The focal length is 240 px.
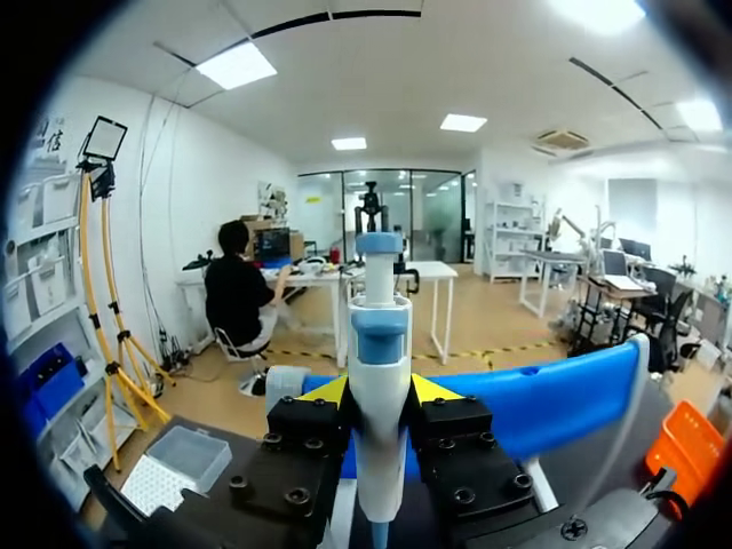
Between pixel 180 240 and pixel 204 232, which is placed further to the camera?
pixel 204 232

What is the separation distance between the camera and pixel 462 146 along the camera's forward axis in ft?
13.003

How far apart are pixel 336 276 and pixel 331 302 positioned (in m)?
1.770

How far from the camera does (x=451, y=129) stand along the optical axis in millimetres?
3175

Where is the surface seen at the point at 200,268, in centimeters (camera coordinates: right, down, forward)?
(-148.4, -15.3, 163.6)

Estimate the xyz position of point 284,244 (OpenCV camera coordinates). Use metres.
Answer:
(-0.764, -0.344, 1.855)

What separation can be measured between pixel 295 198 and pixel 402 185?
8.200ft

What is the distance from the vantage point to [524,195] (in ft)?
12.454

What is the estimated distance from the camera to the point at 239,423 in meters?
1.149

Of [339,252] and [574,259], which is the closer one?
[574,259]

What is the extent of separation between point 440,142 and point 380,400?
479.4 cm

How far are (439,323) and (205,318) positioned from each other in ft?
8.464

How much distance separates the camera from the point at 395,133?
3.531 m

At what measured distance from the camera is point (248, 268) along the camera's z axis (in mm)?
1270

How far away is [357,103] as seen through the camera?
7.901 ft

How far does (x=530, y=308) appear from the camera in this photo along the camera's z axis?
8.934 ft

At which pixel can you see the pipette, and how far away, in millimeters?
[380,333], 81 millimeters

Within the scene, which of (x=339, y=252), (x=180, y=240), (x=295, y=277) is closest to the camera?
(x=295, y=277)
